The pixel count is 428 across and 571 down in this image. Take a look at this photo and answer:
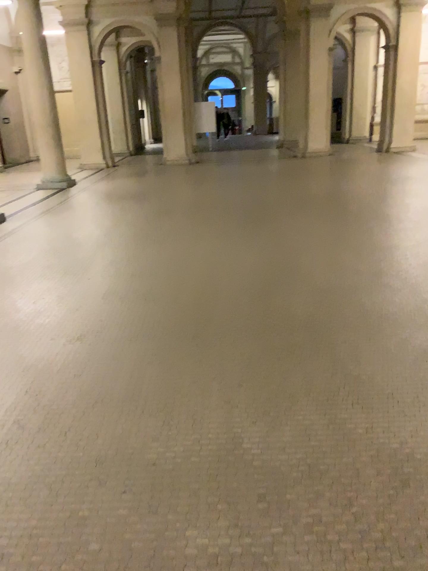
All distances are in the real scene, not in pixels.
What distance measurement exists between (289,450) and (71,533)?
98cm

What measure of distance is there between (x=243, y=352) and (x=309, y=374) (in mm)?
489

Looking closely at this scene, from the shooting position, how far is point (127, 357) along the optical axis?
3.10 meters

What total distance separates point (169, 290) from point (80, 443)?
2087 millimetres

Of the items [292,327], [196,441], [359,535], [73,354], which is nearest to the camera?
[359,535]

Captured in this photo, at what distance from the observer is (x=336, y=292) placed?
4.03m

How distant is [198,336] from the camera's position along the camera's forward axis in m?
3.34

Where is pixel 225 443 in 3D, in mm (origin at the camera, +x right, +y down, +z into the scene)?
(57, 778, 2236)

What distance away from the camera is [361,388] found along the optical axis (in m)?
2.62

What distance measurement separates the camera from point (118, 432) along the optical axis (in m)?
2.35

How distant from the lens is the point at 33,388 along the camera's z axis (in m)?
2.80

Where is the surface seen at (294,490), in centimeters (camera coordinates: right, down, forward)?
(33, 87, 194)

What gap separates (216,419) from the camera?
241 centimetres

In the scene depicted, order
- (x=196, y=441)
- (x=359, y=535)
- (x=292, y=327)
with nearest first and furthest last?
(x=359, y=535), (x=196, y=441), (x=292, y=327)

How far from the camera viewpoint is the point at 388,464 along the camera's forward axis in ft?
6.77

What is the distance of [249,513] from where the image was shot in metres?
1.84

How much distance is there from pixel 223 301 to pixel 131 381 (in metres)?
1.34

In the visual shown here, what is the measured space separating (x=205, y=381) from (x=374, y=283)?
212cm

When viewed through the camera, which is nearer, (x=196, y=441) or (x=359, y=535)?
(x=359, y=535)

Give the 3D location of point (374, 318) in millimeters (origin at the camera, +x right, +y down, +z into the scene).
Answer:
(1191, 293, 3490)

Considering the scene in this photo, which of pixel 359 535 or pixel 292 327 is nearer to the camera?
pixel 359 535

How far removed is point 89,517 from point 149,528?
0.83 feet
